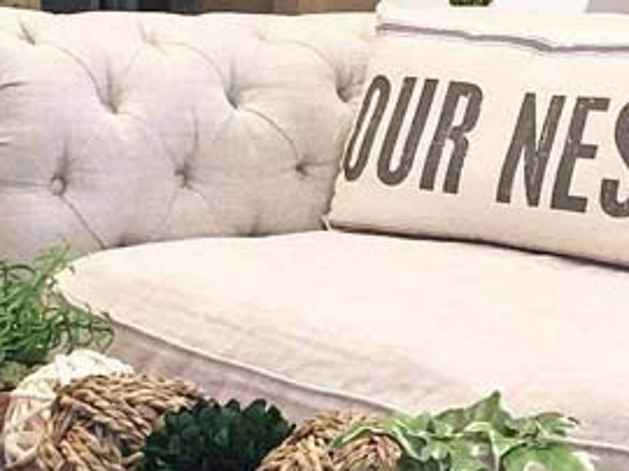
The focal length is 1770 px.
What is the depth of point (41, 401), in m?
1.276
